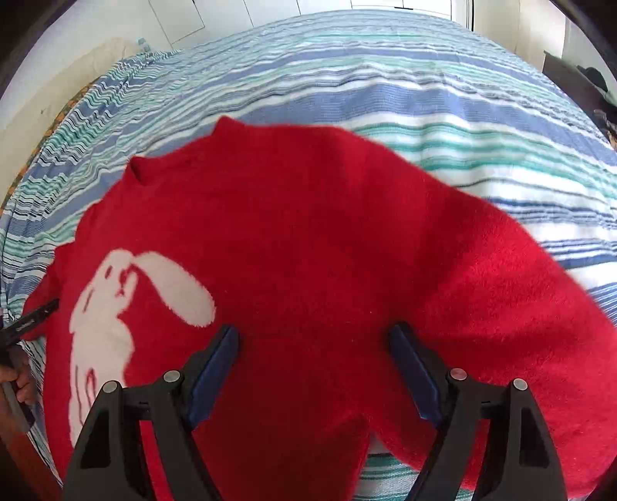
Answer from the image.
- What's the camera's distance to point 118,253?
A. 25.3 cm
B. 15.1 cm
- B
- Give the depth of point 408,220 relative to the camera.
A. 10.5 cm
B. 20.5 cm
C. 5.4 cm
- A
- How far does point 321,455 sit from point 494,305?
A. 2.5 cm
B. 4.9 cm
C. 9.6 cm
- C
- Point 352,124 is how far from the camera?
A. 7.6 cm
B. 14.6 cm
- B
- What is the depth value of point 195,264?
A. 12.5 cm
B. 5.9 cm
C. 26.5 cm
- A
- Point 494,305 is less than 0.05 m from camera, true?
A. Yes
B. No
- B
